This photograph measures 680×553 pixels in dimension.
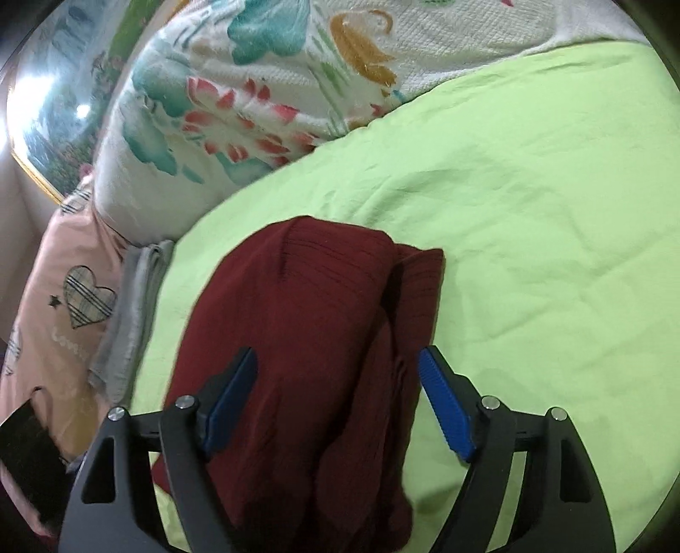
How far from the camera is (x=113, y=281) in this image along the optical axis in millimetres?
623

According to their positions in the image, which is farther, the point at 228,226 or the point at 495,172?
the point at 228,226

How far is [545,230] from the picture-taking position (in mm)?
124

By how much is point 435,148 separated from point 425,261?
4.80 inches

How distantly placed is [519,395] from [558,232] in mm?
102

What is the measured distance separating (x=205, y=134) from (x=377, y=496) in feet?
1.648

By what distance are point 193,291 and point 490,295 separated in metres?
0.451

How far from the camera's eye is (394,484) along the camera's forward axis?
110 millimetres

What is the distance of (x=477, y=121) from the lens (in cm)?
19.1

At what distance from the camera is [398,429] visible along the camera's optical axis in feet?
0.420

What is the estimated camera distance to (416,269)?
6.63 inches

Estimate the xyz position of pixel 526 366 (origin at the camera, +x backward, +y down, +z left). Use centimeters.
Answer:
(-10.4, 4.4, -9.8)

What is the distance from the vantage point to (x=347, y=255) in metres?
0.166

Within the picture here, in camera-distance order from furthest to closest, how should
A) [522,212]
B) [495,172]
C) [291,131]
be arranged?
1. [291,131]
2. [495,172]
3. [522,212]

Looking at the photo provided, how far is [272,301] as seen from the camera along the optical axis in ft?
0.567

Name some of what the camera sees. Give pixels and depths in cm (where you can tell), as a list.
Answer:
- floral quilt [264,85]: 28.5 cm
- grey folded cloth [132,306]: 53.9 cm
- pink heart-print cloth [64,306]

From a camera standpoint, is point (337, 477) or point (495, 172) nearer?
point (337, 477)

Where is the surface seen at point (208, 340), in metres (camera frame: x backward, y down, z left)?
(-0.188, 0.048, 0.104)
